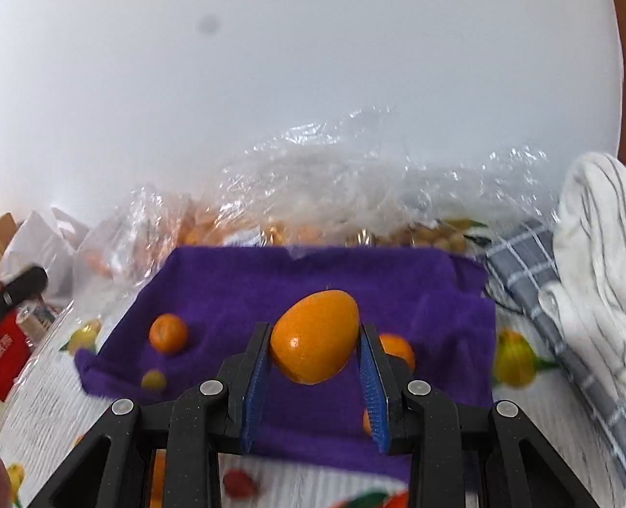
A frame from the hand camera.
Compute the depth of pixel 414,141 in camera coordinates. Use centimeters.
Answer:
36.1
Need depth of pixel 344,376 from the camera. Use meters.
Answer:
0.230
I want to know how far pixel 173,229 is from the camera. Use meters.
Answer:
0.388
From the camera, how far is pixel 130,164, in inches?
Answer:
17.3
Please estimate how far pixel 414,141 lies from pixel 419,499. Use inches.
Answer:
15.5
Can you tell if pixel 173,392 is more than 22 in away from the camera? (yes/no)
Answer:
No
